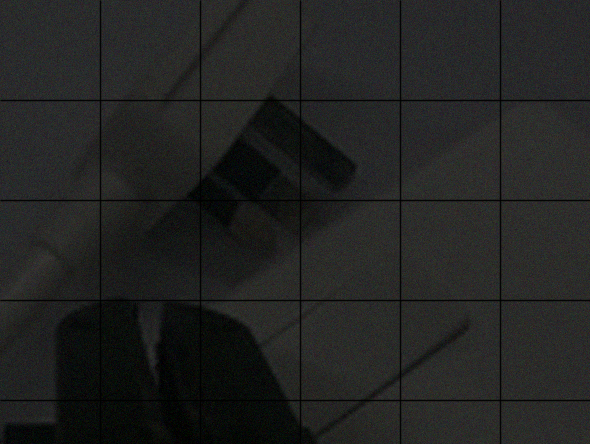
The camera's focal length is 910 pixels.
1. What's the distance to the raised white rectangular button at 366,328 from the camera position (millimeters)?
About 123 millimeters.
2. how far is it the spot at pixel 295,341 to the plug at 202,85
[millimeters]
About 39 millimeters, straight-line.
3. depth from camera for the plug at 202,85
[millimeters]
Somewhere near 132 millimeters.
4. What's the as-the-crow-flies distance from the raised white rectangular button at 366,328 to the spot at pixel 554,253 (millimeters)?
About 28 millimeters.
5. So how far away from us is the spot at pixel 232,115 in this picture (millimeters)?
Approximately 133 millimeters.
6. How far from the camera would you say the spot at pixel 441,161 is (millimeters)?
It's roughly 139 millimeters from the lens.
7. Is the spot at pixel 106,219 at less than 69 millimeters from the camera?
no
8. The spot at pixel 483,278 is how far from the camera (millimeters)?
It's 129 millimeters away.
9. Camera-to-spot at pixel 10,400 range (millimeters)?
Its depth is about 139 millimeters.
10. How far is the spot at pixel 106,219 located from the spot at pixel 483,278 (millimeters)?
Just about 52 millimeters.
